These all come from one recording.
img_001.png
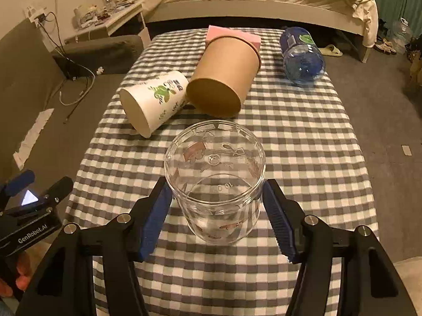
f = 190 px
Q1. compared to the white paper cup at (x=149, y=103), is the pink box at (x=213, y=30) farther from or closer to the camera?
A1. farther

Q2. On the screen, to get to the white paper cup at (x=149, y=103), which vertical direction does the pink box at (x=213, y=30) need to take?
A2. down

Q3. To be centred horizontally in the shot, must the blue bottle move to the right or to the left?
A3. left

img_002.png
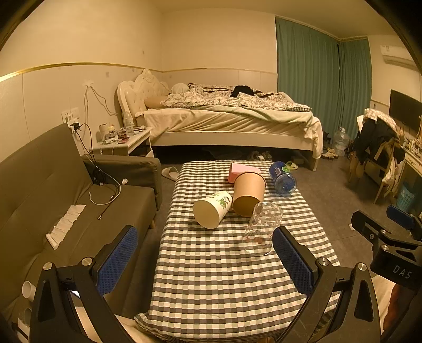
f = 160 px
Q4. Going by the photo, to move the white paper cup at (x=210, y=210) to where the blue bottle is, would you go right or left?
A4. right

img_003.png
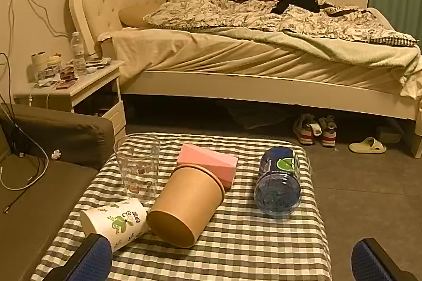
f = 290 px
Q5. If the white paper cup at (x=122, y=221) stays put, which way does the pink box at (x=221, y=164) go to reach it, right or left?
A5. left

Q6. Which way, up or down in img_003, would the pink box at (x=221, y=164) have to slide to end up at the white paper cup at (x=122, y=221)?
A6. down

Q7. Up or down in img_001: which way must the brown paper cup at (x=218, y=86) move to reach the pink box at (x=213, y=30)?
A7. up

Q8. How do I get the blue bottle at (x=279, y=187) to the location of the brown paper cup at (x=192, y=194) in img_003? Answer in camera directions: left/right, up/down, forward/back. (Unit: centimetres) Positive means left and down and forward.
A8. [12.0, 0.2, -5.4]

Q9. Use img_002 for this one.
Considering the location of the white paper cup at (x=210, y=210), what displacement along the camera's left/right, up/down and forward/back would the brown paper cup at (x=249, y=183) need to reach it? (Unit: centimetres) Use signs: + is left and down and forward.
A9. [9.7, 5.4, -4.4]

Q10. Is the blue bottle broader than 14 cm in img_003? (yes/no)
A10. No.

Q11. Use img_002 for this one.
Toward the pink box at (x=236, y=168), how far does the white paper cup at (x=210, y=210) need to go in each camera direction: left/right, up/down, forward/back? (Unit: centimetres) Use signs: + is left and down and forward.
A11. [-8.4, -9.9, 14.5]

